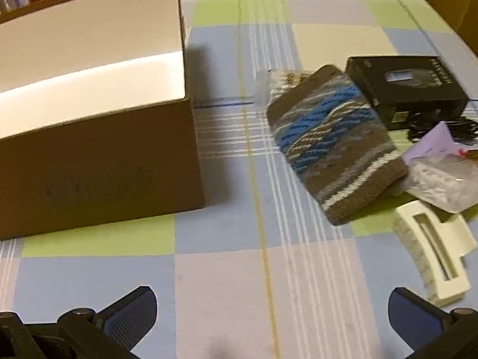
1. I need the width of the knitted sock at pixel (338, 146). Answer in centimetres. No need to be exact.
9 cm
2. Report the point-to-point distance between the knitted sock at pixel (338, 146) and the black shaver box at pixel (402, 86). Answer in centimetres. No need to be exact.
12 cm
3. Depth-wise, which is further back, the knitted sock at pixel (338, 146) or the black shaver box at pixel (402, 86)?
the black shaver box
